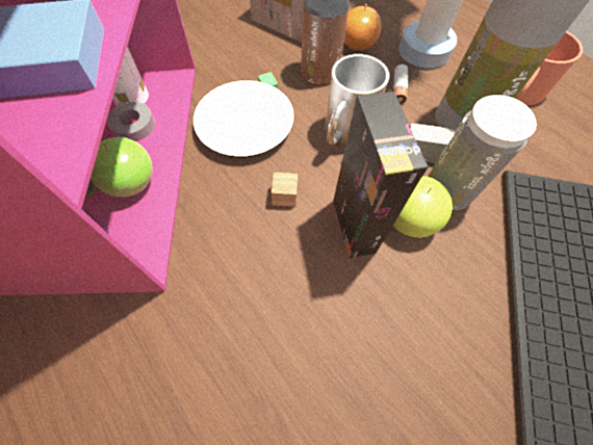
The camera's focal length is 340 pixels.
the plate near (243, 118) depth from viewpoint ... 21.4 in
3D distance between the plate near (243, 118) and the block near (284, 189) ... 6.7 in
the box near (376, 173) observed depth ... 11.8 in
viewer distance to the block near (284, 189) ... 17.7 in
